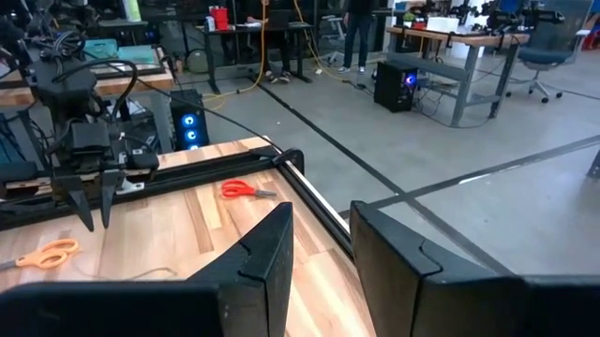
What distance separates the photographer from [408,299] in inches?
2.75

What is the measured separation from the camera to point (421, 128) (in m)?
3.066

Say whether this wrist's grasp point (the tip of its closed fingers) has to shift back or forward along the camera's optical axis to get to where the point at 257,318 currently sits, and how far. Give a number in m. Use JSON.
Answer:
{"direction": "back", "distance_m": 0.056}

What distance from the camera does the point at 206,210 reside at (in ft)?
1.906

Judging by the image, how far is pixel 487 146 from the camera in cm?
271.7

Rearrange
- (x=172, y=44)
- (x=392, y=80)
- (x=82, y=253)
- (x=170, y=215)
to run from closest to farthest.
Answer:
1. (x=82, y=253)
2. (x=170, y=215)
3. (x=392, y=80)
4. (x=172, y=44)

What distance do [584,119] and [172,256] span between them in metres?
4.329

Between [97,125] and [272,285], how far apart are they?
437 mm

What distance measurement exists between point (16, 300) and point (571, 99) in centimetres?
523.5

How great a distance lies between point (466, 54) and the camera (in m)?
3.170

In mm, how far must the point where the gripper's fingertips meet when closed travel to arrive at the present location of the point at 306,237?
419

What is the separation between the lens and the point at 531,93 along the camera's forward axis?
159.97 inches

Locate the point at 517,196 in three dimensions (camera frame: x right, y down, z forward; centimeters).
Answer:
(149.1, 20.1, 206.3)

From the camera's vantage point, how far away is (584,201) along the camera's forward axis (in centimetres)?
200.6

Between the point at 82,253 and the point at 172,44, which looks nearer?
the point at 82,253

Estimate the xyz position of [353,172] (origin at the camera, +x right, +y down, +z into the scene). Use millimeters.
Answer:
(425, 46, 2340)

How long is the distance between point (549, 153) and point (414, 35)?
177.3 cm

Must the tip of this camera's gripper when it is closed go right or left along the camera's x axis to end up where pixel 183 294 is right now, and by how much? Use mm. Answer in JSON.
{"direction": "left", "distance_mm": 24}

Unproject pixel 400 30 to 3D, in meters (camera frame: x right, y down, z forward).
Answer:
(1.163, -1.545, 3.446)

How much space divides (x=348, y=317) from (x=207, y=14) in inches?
167.32

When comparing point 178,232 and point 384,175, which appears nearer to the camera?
point 178,232

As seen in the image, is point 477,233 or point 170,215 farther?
point 477,233

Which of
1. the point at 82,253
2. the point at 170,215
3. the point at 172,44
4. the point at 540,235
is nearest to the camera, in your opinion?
the point at 82,253

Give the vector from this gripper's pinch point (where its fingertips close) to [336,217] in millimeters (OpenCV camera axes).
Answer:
(55, 70, 422)

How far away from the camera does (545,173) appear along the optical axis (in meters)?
2.315

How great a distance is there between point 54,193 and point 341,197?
5.822 feet

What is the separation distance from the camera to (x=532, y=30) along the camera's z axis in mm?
2876
